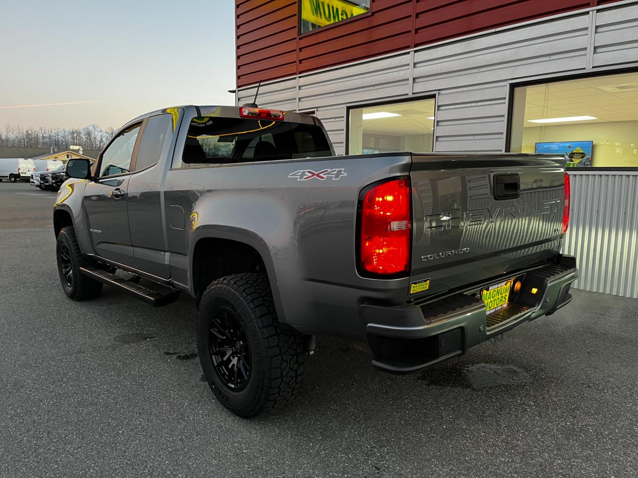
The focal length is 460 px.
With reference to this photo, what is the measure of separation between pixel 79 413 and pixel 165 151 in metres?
1.92

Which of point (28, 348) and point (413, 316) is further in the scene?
point (28, 348)

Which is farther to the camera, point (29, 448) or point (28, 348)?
point (28, 348)

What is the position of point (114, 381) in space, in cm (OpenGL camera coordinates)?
(-140, -98, -318)

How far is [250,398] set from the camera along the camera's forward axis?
261 cm

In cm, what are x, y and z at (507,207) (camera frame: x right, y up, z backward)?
(105, 18, -257)

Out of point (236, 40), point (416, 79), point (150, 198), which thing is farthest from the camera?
point (236, 40)

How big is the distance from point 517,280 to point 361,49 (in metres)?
5.84

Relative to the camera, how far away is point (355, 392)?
308 centimetres

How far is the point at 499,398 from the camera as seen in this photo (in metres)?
2.99

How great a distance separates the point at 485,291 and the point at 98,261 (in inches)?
149

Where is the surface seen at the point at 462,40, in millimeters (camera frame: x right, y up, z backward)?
(1924, 2661, -6230)

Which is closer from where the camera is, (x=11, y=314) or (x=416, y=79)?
(x=11, y=314)

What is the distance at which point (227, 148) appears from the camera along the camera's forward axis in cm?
380

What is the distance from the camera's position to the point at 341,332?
7.46ft

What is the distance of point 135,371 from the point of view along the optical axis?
132 inches

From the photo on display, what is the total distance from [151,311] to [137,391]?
1.84 metres

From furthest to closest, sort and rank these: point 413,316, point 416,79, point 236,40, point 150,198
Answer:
1. point 236,40
2. point 416,79
3. point 150,198
4. point 413,316

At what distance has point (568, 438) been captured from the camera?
2.54 m

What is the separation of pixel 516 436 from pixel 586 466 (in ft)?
1.16

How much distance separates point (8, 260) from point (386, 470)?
24.1ft

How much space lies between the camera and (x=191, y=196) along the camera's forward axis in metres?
3.12

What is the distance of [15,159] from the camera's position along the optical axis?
4331 centimetres
